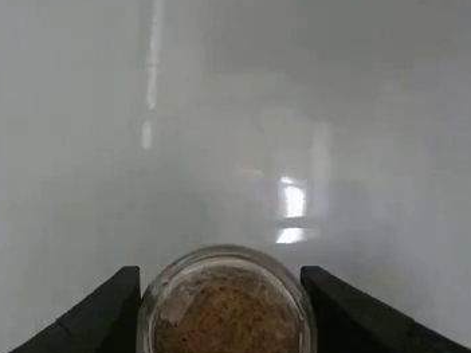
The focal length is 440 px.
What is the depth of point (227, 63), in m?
0.166
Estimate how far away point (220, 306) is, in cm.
8.7
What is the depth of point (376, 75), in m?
0.162
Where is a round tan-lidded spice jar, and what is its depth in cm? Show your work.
Pixel: (227, 321)
Endpoints: (137, 338), (314, 338)
Size in pixels = 314 − 137 = 177 px
Actual size ≈ 3.6 cm
Depth = focal length × actual size / size in pixels = 440 × 3.6 / 177 = 8.9 cm
